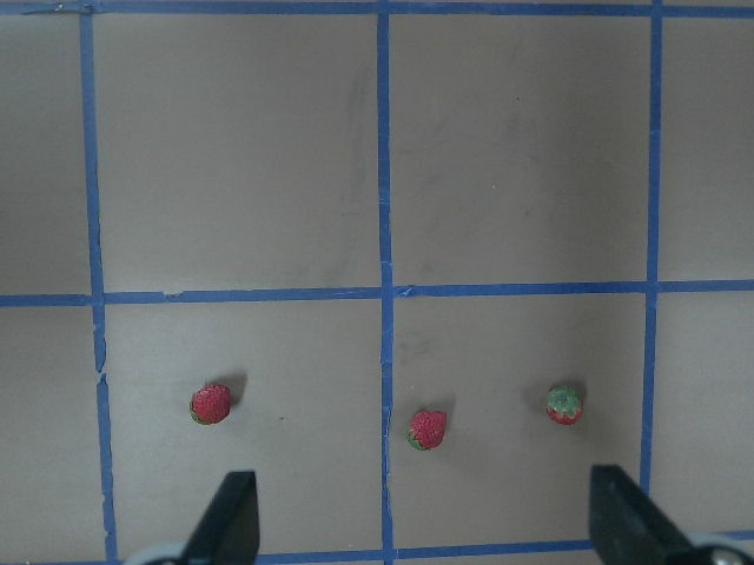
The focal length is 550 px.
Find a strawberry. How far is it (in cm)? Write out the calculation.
Pixel: (210, 403)
Endpoints: (191, 404), (230, 404)
Apparent size = 230 − 191 = 39 px
Real size ≈ 3.1 cm
Distance from the camera = focal length × real size ÷ apparent size = 550 × 3.1 ÷ 39 = 43.7 cm
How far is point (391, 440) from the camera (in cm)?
48.6
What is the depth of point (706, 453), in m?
0.504
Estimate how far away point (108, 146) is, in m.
0.448
